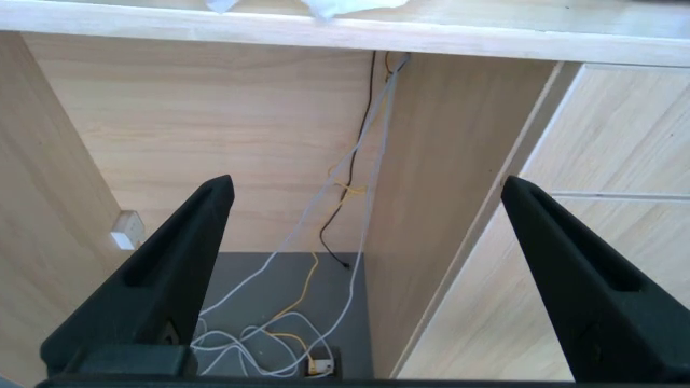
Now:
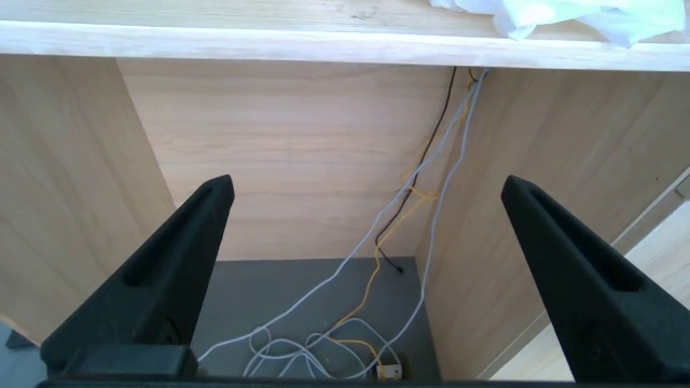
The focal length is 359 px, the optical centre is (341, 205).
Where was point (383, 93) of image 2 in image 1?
[303, 85]
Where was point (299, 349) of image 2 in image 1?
[232, 341]
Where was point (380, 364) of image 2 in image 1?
[310, 359]
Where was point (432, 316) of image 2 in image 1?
[371, 311]
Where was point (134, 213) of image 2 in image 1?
[52, 198]
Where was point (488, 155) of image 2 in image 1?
[401, 149]
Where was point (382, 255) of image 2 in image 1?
[326, 251]
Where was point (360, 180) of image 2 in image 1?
[295, 173]
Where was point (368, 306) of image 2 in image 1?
[308, 301]
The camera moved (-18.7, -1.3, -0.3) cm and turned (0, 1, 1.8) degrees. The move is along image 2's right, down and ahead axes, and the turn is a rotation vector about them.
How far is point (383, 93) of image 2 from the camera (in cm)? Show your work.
Match in image 1: (303, 85)
Lens distortion: small
Without the rotation = (303, 85) rotated by (0, -1, -1.8) degrees = (293, 86)
Parallax in x = 293 - 383 = -90 px
Pixels from centre = 293 - 341 = -48 px
Depth = (focal length * move right - pixels from centre * move ahead) / parallax = (359 * (-18.7) - (-48) * (-0.3)) / (-90) = (-6713.3 - 14.4) / (-90) = -6727.7 / (-90) = 74.8 cm
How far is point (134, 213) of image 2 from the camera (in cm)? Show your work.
Match in image 1: (52, 198)
Lens distortion: small
Without the rotation = (52, 198) rotated by (0, -1, -1.8) degrees = (41, 207)
Parallax in x = 41 - 134 = -93 px
Pixels from centre = 41 - 341 = -300 px
Depth = (focal length * move right - pixels from centre * move ahead) / parallax = (359 * (-18.7) - (-300) * (-0.3)) / (-93) = (-6713.3 - 90) / (-93) = -6803.3 / (-93) = 73.2 cm
